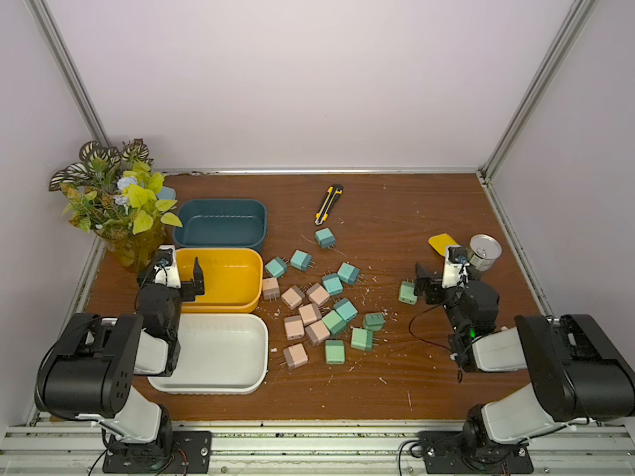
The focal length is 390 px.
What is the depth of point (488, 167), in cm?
122.8
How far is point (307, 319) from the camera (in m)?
0.90
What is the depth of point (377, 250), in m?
1.05
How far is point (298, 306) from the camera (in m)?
0.93
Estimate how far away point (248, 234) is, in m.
1.09
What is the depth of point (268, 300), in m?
0.94
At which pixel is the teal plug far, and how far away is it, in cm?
(326, 238), 104.4 cm
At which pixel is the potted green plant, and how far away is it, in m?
(120, 197), 0.826 m
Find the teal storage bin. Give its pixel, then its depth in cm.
(204, 222), 110.5 cm
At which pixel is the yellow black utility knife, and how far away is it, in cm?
(333, 193), 115.6 cm
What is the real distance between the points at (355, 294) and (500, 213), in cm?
56.6
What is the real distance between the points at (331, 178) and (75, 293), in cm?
79.5
